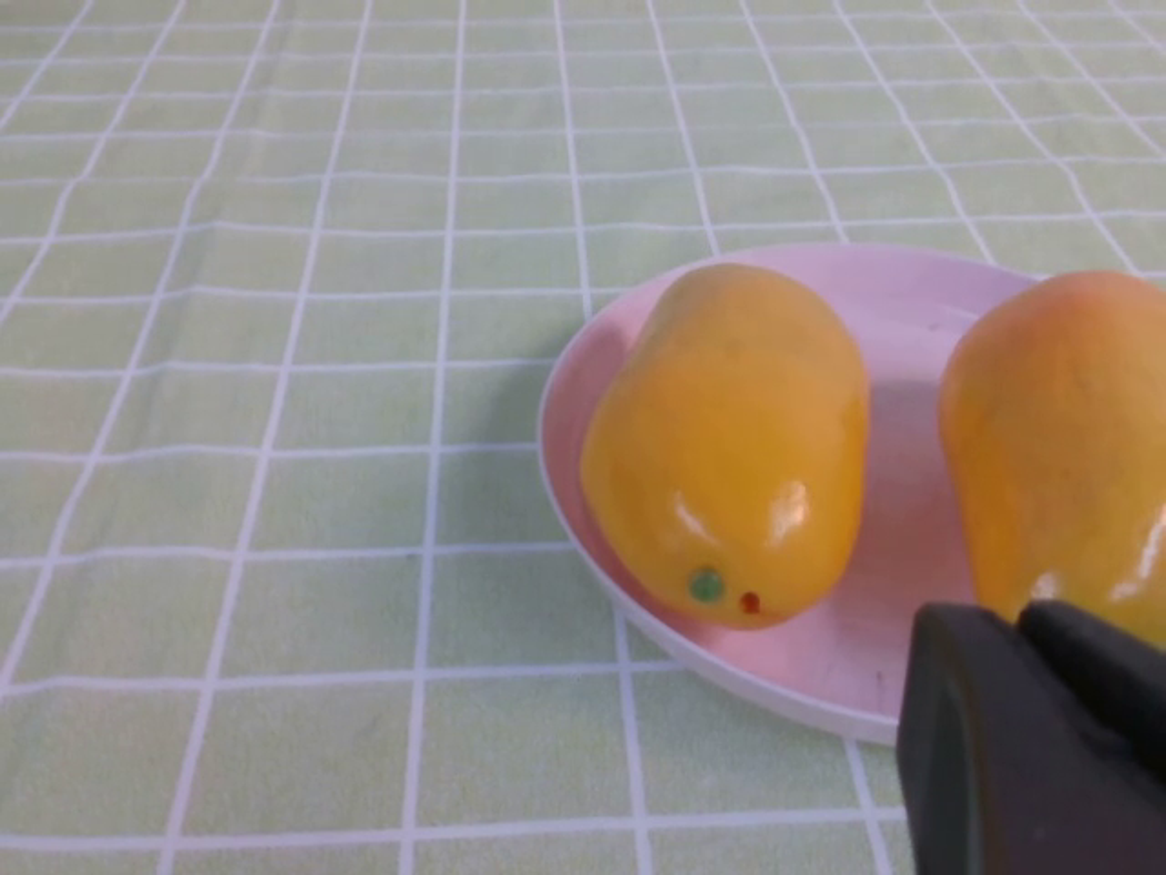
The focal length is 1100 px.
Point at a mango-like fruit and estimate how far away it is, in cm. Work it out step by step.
Pixel: (726, 443)
Edge pixels: (591, 418), (865, 470)
Span in pixels = sqrt((865 - 591)**2 + (470 - 418)**2) = 279 px
Actual span ~ 6.4 cm
Distance from the camera = focal length * actual span / span in pixels = 1100 * 6.4 / 279 = 25.2 cm
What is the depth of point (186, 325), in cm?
35.9
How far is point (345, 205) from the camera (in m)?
0.42
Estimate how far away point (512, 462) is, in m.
0.31
